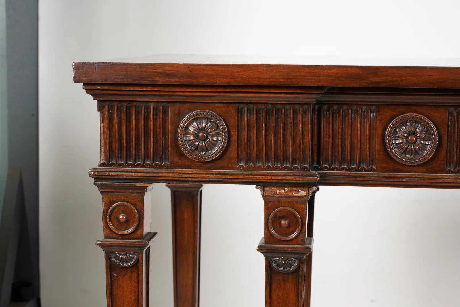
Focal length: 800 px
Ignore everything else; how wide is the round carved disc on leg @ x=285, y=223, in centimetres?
5.5 centimetres
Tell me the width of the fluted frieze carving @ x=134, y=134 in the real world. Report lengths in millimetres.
112 millimetres
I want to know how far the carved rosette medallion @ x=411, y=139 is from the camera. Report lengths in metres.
1.294 metres
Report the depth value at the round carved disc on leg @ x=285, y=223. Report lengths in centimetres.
130.0 centimetres
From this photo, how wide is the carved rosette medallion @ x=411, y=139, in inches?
3.4 inches
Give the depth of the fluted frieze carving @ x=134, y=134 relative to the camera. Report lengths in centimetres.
129.8 centimetres
